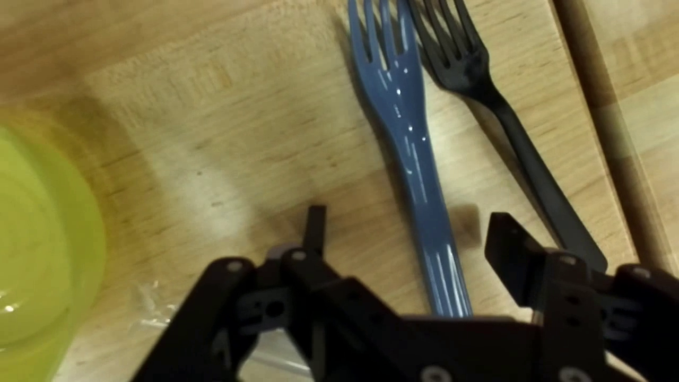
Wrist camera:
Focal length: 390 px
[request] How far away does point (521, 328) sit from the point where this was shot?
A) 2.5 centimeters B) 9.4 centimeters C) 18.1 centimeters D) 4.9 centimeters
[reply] B) 9.4 centimeters
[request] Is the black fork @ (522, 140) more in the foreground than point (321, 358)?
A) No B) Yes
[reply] A) No
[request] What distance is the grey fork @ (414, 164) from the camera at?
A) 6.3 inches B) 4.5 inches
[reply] A) 6.3 inches
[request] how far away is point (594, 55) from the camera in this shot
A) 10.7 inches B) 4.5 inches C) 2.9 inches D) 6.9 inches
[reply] D) 6.9 inches
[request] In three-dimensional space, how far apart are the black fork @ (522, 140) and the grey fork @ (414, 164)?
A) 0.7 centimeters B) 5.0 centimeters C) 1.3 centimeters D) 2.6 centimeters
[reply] B) 5.0 centimeters
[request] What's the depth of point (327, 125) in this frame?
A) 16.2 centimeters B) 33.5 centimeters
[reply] A) 16.2 centimeters
